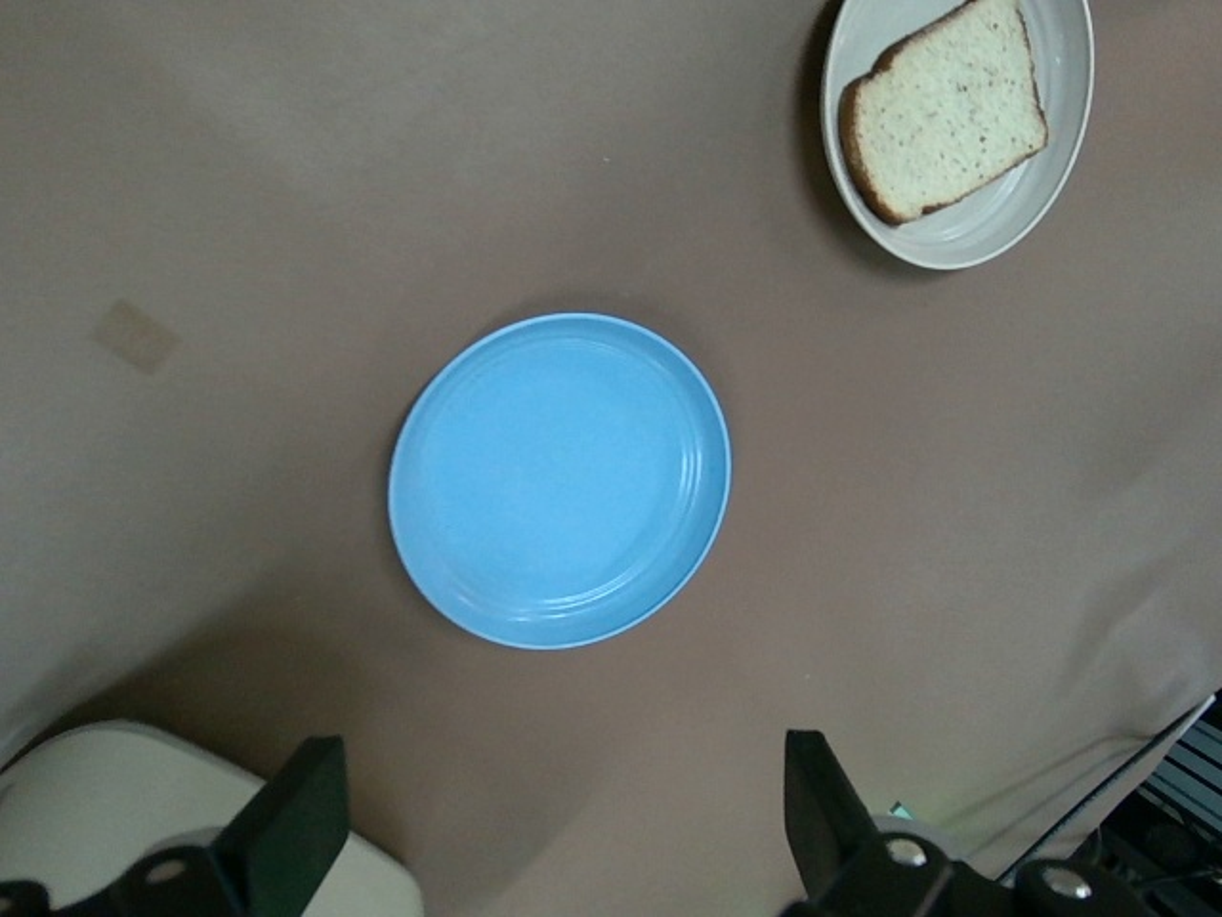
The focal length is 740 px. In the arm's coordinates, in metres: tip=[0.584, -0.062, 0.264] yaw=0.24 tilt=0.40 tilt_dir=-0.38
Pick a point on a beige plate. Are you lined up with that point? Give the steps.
Beige plate: at (967, 234)
Going straight down, the gripper lands at: (441, 443)
Offset right in the image ≈ 0.346 m
Offset up in the image ≈ 0.101 m
Image right, in the arm's axes = (cos(yaw), sin(yaw)) = (cos(0.24), sin(0.24)) = (0.971, 0.238)
Image up, in the arm's axes = (-sin(yaw), cos(yaw)) = (-0.238, 0.971)
Move = offset right × image right + offset up × image up = 0.346 × (0.971, 0.238) + 0.101 × (-0.238, 0.971) = (0.312, 0.180) m
Target = tip + move = (0.584, -0.062) + (0.312, 0.180) = (0.896, 0.118) m
Length of the move = √(0.312² + 0.180²) = 0.360 m
Lined up (within 0.02 m)? 0.360 ≥ 0.02, so no
